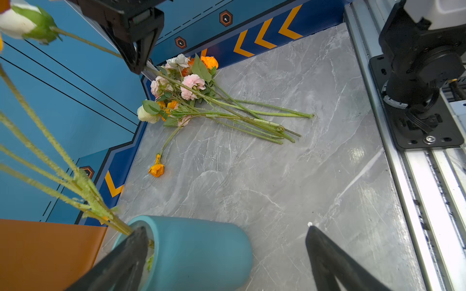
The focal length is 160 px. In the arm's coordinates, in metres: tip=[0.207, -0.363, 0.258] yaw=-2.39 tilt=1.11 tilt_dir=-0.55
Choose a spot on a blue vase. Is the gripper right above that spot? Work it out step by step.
Blue vase: at (203, 252)
Where the gripper would land: (293, 248)
Offset right in the picture ≈ -0.078 m
Offset up in the picture ≈ -0.005 m
Picture right, in the arm's axes = (cos(yaw), sin(yaw)) = (cos(-2.39), sin(-2.39)) = (-0.731, -0.683)
Picture up, in the arm's axes = (-sin(yaw), cos(yaw)) = (0.683, -0.731)
Move = offset right × picture right + offset up × picture up = -0.078 × (-0.731, -0.683) + (-0.005) × (0.683, -0.731) = (0.054, 0.057) m
New position = tip + move = (0.207, -0.363) + (0.054, 0.057) = (0.261, -0.306) m
Length of the move = √(0.054² + 0.057²) = 0.079 m
Lined up (within 0.02 m)? 0.079 ≥ 0.02, so no
